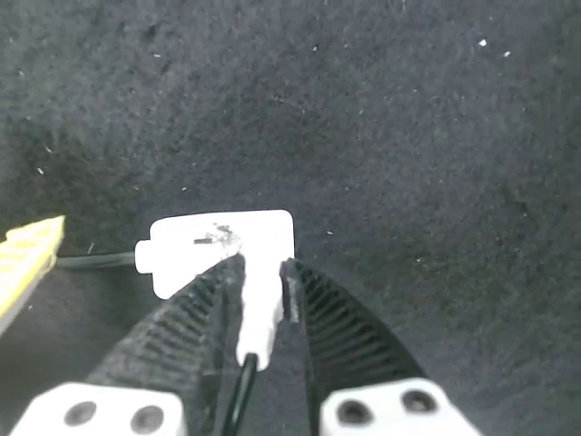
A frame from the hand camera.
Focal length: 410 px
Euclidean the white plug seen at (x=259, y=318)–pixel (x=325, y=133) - 59 mm
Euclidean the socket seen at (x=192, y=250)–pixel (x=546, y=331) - 132 mm
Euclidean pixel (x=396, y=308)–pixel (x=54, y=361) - 135 mm
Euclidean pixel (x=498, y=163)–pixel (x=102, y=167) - 129 mm
